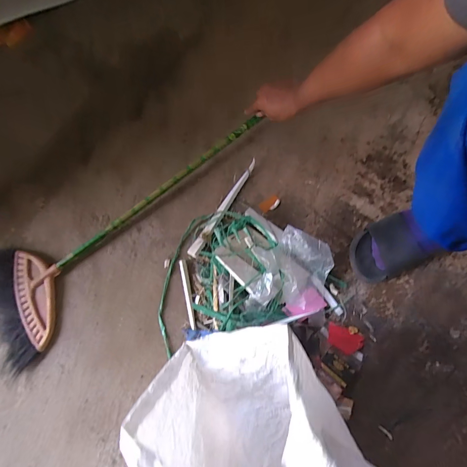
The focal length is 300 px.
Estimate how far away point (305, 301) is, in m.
0.611
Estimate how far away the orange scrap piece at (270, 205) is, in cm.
72.7
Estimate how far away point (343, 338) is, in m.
0.610
